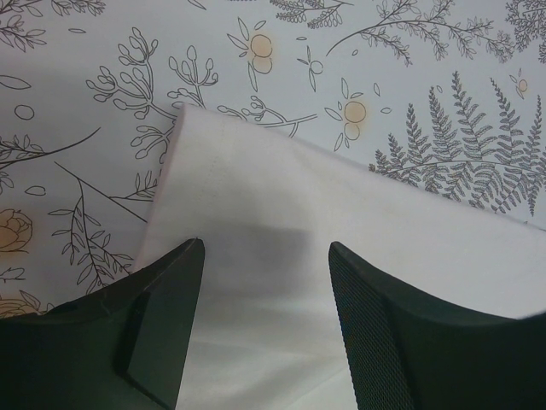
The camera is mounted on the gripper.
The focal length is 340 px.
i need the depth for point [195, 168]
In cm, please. ~14.8 centimeters.
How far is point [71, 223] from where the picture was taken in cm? ~13.7 centimeters.
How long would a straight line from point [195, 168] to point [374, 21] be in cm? ~12.0 centimeters.
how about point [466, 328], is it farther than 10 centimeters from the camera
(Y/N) N.
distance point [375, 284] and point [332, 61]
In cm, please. ~12.0 centimeters.
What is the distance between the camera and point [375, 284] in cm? ~9.3 centimeters.
